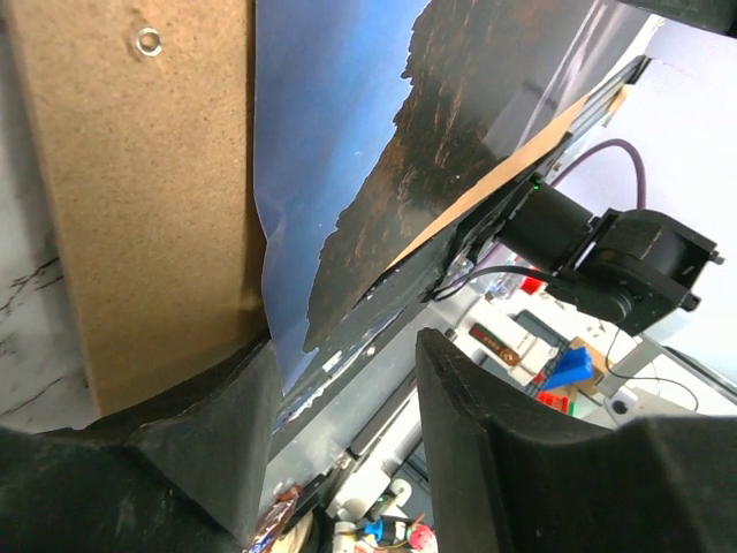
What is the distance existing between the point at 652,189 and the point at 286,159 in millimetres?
647

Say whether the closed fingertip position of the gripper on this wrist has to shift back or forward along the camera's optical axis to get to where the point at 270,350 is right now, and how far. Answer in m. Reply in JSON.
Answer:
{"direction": "back", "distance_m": 0.021}

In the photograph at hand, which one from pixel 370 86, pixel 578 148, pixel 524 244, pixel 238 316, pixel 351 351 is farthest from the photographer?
pixel 578 148

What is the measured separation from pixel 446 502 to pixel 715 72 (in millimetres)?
602

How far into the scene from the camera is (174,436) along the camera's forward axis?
0.218ft

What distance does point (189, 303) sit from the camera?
0.337ft

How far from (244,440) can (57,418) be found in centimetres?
4.1

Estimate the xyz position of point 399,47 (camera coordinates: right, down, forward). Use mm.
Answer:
(6, -54, 104)

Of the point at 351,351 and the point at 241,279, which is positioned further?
the point at 351,351

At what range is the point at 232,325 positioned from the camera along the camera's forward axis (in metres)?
0.12

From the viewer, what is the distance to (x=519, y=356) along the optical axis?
2.561ft

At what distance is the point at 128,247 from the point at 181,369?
5.0 cm

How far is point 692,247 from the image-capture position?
323 millimetres

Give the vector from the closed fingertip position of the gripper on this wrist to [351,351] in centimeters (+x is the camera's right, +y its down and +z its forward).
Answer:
(-0.6, 2.6, 14.2)

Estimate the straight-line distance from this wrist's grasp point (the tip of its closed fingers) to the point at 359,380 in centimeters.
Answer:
24.9

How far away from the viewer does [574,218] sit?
1.166ft

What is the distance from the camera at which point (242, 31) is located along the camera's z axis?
0.225ft

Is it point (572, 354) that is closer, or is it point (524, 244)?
point (524, 244)

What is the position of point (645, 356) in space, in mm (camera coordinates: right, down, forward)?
(447, 122, 729)

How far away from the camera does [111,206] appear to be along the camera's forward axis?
70mm

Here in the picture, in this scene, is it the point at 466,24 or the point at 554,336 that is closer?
the point at 466,24

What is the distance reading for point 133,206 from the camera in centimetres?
7.3

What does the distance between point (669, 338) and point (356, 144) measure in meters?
0.31

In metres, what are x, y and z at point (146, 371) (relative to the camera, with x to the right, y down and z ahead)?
(-0.053, 0.021, 0.106)

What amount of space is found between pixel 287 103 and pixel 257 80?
0.01 meters

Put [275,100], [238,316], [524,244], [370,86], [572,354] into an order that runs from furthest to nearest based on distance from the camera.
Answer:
[572,354] > [524,244] > [238,316] > [370,86] > [275,100]

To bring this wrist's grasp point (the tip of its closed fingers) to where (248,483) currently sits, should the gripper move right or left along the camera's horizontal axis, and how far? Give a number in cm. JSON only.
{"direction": "left", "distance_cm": 2.3}
